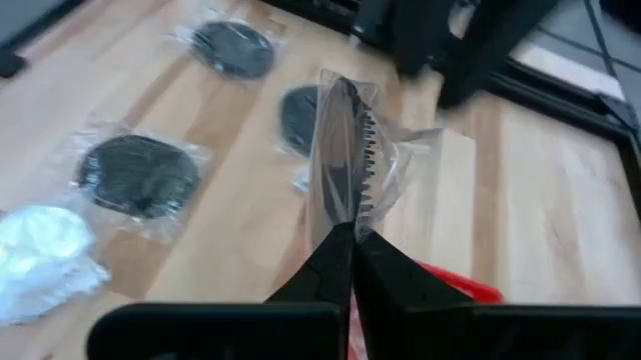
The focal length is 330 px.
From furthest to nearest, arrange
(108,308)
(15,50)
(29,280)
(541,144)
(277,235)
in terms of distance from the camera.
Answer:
1. (541,144)
2. (15,50)
3. (277,235)
4. (108,308)
5. (29,280)

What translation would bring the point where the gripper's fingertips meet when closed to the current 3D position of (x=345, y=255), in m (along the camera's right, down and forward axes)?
(-0.005, 0.000, -0.029)

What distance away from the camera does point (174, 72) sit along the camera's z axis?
353 mm

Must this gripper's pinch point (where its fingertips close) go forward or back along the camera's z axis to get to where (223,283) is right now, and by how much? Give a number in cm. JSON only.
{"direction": "forward", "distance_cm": 14.8}

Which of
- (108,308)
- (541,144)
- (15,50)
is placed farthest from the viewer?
(541,144)

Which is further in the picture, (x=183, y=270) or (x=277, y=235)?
(x=277, y=235)

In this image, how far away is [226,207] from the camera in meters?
0.29

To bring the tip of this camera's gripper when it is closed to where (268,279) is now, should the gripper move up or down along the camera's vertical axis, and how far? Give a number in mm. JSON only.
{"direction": "down", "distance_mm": 62}

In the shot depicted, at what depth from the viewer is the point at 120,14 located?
37.7cm

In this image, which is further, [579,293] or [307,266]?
[579,293]

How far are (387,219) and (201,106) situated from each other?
22.4 cm

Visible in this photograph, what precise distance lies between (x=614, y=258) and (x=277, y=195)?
0.38m

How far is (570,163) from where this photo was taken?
1.404ft

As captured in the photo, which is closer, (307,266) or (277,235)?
(307,266)

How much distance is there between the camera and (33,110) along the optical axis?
0.29 metres

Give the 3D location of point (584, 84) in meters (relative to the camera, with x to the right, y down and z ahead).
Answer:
(0.433, -0.160, 0.526)

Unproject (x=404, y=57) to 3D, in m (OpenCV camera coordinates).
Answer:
(0.024, -0.036, 0.094)

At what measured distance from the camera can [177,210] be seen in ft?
0.91

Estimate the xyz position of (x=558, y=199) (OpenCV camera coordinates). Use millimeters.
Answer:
(289, 22, 390)

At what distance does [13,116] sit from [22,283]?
0.566ft

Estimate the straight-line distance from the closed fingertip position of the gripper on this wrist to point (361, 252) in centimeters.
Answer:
2.3

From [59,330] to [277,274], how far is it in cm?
15.3

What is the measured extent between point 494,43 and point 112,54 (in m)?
0.39

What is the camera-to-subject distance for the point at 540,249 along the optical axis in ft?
1.14

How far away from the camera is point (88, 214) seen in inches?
10.22

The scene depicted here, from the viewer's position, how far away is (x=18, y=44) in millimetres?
324

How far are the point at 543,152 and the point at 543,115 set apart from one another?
0.254 feet
